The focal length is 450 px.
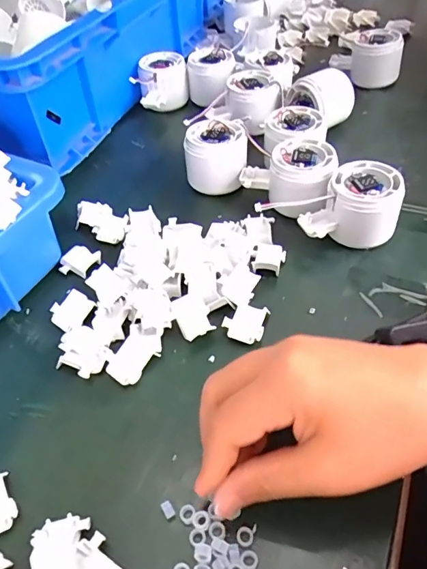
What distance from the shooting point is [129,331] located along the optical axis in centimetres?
33.2

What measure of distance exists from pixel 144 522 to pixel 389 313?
217 mm

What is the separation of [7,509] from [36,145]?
325 mm

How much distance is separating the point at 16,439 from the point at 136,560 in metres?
0.110

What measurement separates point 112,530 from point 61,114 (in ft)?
1.224

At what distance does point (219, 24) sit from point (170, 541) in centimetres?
72.2

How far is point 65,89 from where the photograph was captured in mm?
441

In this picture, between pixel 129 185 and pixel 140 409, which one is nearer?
pixel 140 409

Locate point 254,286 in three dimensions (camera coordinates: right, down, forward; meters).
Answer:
(0.031, 0.002, 0.352)

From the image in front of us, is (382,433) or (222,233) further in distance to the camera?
(222,233)

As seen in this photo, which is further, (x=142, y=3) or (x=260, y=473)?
(x=142, y=3)

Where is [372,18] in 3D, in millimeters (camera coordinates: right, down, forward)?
(249, -416, 712)

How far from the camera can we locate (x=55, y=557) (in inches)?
9.24

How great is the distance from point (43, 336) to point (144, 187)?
0.615 ft

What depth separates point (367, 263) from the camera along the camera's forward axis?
0.370 m

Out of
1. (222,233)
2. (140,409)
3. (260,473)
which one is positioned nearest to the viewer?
(260,473)

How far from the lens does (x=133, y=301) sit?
1.128 ft

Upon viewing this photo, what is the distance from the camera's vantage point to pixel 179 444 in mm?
278

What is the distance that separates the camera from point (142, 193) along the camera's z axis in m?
0.451

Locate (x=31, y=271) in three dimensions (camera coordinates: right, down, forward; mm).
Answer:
(-143, -10, 359)

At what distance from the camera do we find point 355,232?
0.368 meters

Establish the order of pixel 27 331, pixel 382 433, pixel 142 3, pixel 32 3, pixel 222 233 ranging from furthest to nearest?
pixel 32 3 → pixel 142 3 → pixel 222 233 → pixel 27 331 → pixel 382 433

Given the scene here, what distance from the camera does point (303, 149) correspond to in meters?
0.401
